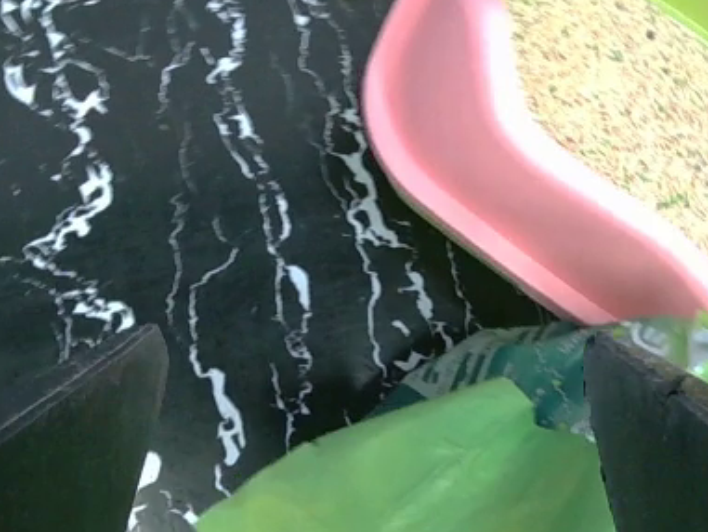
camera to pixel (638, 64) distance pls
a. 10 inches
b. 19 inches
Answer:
b
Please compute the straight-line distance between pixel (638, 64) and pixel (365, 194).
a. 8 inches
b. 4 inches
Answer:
a
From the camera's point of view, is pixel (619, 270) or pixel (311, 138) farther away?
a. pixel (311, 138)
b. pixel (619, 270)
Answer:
a
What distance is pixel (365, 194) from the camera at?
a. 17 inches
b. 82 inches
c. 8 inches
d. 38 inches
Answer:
a
